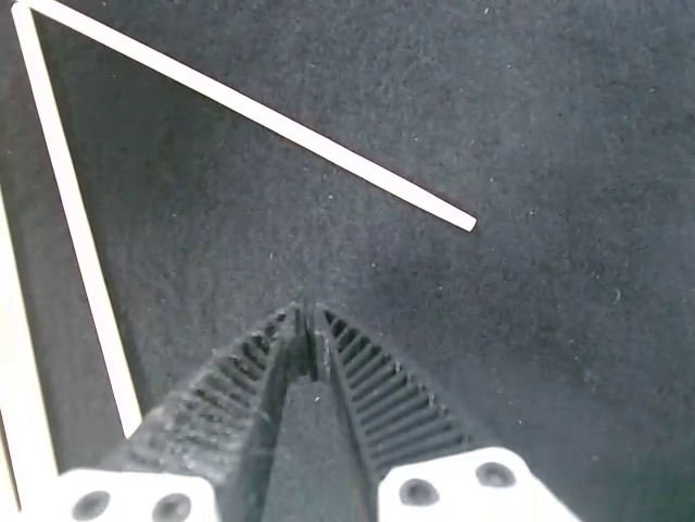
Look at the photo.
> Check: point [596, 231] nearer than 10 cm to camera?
Nope
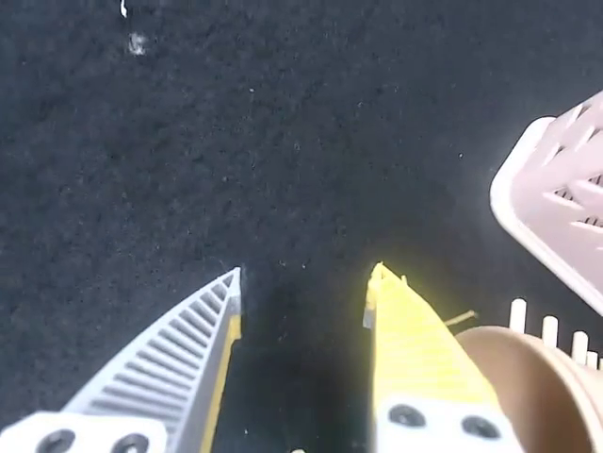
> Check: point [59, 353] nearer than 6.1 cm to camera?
Nope
